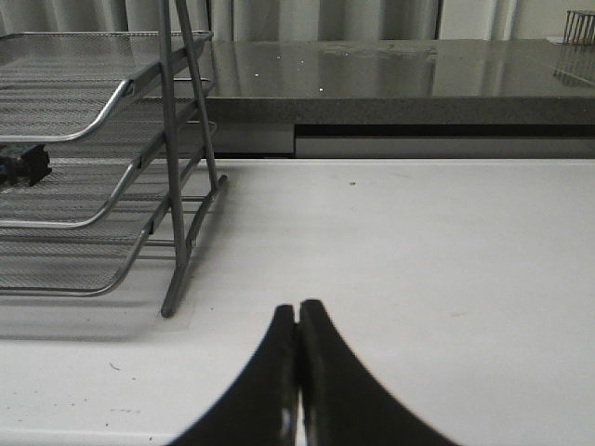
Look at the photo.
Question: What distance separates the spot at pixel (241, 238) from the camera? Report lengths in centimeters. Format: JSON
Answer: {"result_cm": 49.8}

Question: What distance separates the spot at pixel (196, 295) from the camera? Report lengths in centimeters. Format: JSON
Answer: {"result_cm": 41.1}

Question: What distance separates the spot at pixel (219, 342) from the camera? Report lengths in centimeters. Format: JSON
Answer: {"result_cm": 36.0}

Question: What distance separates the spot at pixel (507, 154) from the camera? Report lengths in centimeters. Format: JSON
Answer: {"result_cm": 68.2}

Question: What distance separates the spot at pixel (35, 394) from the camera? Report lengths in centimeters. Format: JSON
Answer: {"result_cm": 31.7}

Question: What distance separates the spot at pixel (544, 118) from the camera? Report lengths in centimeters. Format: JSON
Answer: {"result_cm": 64.2}

